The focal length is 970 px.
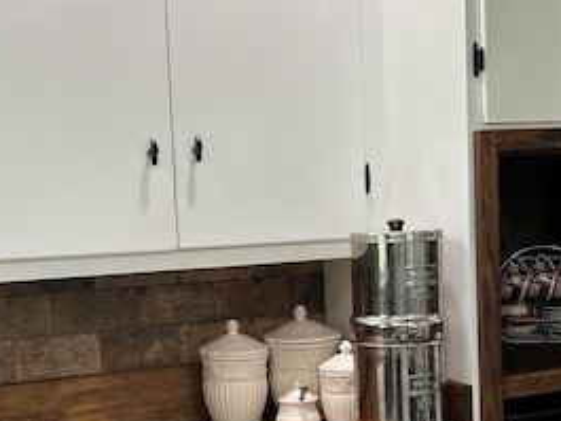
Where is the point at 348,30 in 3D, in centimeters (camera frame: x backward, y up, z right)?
(-232, 42, 15)

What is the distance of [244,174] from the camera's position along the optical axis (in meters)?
2.21

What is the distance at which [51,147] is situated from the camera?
2020mm

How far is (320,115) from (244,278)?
0.49 metres

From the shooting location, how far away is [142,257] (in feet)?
6.94

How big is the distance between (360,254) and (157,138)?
1.67ft

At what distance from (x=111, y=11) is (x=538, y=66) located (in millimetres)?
917

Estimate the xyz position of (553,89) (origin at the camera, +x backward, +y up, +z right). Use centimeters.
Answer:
(-216, 25, 58)

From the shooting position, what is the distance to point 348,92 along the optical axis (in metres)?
2.32

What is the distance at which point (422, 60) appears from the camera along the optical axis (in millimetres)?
2228

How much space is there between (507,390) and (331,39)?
0.89 meters

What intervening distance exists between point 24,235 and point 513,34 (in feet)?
3.64

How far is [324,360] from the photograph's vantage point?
239cm

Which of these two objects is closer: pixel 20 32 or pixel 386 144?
pixel 20 32

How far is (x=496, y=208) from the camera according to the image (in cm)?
208

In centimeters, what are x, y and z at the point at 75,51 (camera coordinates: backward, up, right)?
(-205, 33, -43)

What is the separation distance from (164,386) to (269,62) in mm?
835

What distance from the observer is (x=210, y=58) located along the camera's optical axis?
85.9 inches

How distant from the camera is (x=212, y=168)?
7.14 ft
